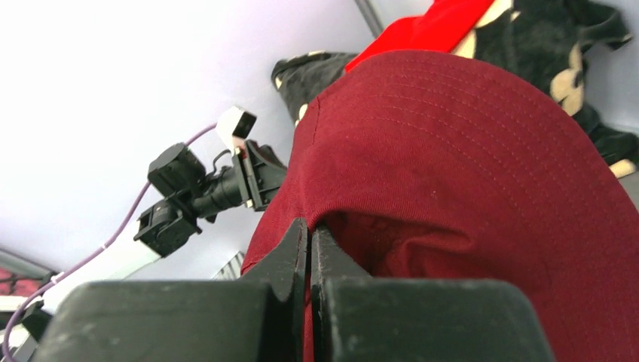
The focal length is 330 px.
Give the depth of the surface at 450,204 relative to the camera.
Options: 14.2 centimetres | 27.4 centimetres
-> 14.2 centimetres
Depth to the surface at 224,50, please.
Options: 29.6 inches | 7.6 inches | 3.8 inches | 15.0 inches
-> 29.6 inches
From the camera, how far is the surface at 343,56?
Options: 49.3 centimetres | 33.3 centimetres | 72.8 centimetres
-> 72.8 centimetres
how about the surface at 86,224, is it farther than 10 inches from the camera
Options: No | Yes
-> Yes
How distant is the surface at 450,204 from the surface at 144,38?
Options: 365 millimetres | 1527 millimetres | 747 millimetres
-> 747 millimetres
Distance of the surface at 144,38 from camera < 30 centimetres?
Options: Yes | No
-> No
